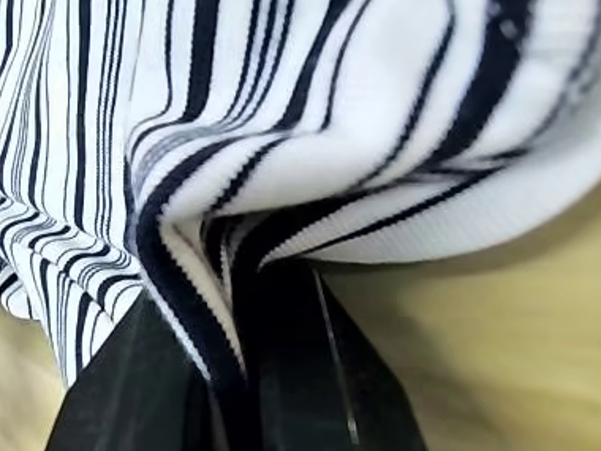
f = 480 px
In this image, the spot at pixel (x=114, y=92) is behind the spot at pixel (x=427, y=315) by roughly 0.042 m.
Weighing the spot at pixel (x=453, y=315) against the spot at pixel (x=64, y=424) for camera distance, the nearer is the spot at pixel (x=64, y=424).
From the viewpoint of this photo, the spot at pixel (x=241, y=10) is 0.086 m away.
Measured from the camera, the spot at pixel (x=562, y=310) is 0.073 m away.
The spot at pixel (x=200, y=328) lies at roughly 0.061 m from the camera.
